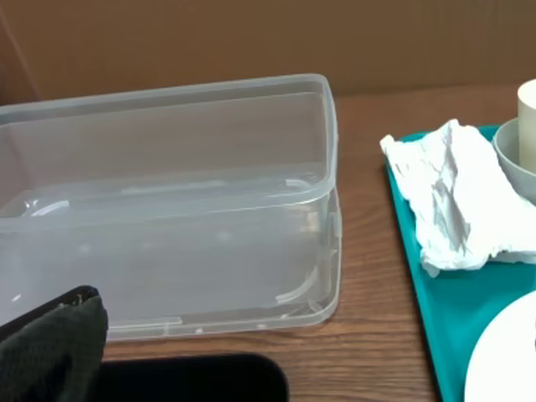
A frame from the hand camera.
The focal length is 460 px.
If this image were projected onto a see-through screen, is the white tissue seen at [479, 222] on the right or left for viewers behind the screen?
left
If grasping right here misses the white tissue seen at [479, 222], should the retry be further to the right or left in the camera view?
right
Should the camera pan left to bring the teal tray seen at [464, 296] to the centre of the shot?
no
